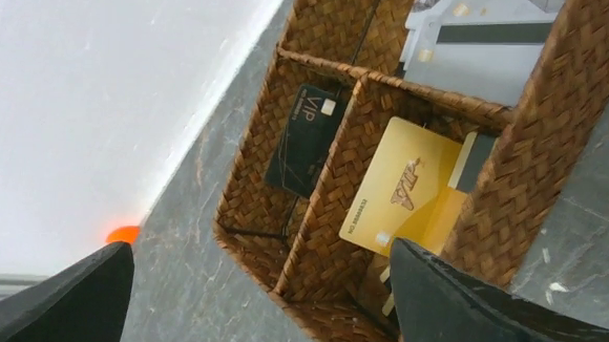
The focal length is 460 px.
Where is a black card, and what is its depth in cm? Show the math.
Location: (302, 137)
Opposite edges: (286, 190), (326, 89)
Apparent span = sqrt((326 - 286)^2 + (190 - 89)^2) = 109 px
Real span ≈ 8.6 cm
Distance from the camera = focal length * real span / apparent span = 460 * 8.6 / 109 = 36.3 cm
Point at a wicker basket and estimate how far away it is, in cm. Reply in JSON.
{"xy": [549, 119], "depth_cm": 20.2}
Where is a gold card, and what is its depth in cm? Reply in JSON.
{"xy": [400, 190], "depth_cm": 29.1}
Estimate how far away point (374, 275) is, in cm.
32.6
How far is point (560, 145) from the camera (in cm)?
21.6
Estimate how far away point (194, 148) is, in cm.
57.1
